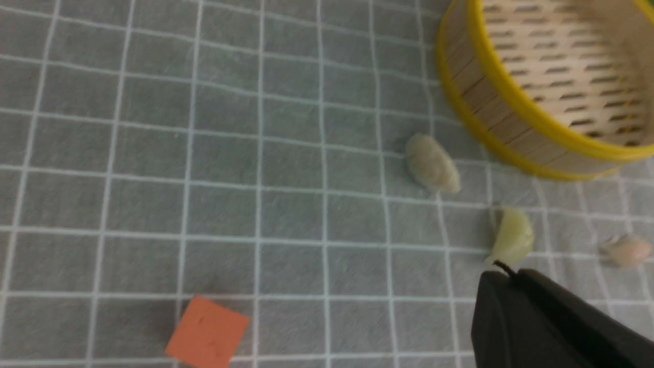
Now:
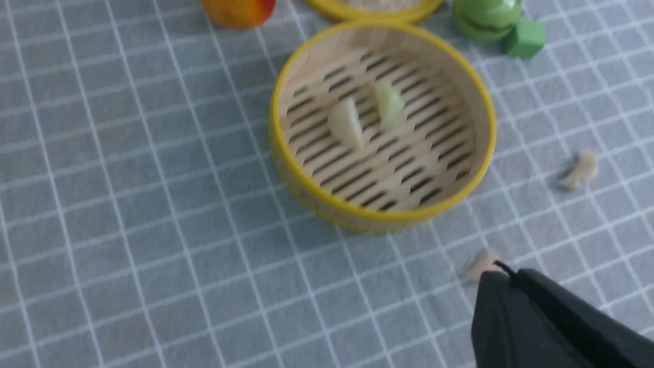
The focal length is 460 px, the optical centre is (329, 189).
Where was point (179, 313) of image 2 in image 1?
[295, 159]
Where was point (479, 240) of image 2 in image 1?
[624, 224]
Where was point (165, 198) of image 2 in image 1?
[313, 40]
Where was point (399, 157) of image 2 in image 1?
[572, 100]
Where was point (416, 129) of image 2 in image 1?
[592, 81]
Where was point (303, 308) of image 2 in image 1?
[427, 214]
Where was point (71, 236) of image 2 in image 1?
[203, 31]
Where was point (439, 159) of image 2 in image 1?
[611, 120]
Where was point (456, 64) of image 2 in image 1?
[653, 33]
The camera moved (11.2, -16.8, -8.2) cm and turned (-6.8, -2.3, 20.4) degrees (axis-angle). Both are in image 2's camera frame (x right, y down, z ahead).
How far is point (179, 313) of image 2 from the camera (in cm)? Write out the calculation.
Same point in image 1: (295, 159)
Lens distortion: small
Corrected for the turn = (295, 159) rotated by (6.8, 2.3, -20.4) degrees = (295, 116)
Disparity in y = 116 - 313 = -197 px
Pixels from centre = 116 - 189 = -73 px
Depth = (focal length * move down - pixels from centre * move ahead) / disparity = (460 * (-16.8) - (-73) * (-8.2)) / (-197) = (-7728 - 598.6) / (-197) = -8326.6 / (-197) = 42.3 cm
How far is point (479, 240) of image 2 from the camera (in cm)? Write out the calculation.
Same point in image 1: (624, 224)
Lens distortion: small
Corrected for the turn = (624, 224) rotated by (6.8, 2.3, -20.4) degrees = (638, 58)
Disparity in y = 58 - 240 = -182 px
Pixels from centre = 58 - 189 = -131 px
Depth = (focal length * move down - pixels from centre * move ahead) / disparity = (460 * (-16.8) - (-131) * (-8.2)) / (-182) = (-7728 - 1074.2) / (-182) = -8802.2 / (-182) = 48.4 cm
